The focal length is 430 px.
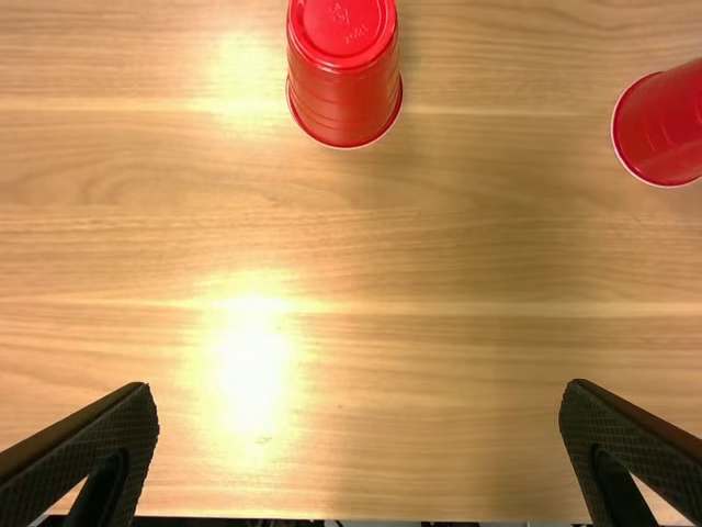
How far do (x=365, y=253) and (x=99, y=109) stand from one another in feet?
0.813

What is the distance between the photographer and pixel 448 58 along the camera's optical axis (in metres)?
0.351

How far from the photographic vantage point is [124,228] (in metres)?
0.350

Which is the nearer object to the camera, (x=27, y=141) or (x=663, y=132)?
(x=663, y=132)

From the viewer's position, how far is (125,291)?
351 mm

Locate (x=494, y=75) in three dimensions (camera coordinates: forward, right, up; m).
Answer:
(0.352, 0.115, 0.154)

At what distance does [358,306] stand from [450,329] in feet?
0.258

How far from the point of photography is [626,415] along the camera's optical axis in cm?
6.9

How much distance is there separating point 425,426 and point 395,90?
0.267 m

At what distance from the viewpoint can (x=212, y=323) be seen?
1.156 ft

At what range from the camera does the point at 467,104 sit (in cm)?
35.2

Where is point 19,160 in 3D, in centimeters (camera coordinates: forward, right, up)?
(34.7, -27.5, 8.2)

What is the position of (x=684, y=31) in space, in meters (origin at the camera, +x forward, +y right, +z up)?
(0.354, 0.274, 0.191)

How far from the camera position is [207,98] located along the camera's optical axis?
34.9cm

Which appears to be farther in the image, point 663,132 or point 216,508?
point 216,508

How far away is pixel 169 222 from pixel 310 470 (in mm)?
236

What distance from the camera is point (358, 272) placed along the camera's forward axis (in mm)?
353

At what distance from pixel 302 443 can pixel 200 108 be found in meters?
0.288

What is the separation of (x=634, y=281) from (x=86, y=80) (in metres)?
0.484

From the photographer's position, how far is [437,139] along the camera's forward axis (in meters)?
0.352
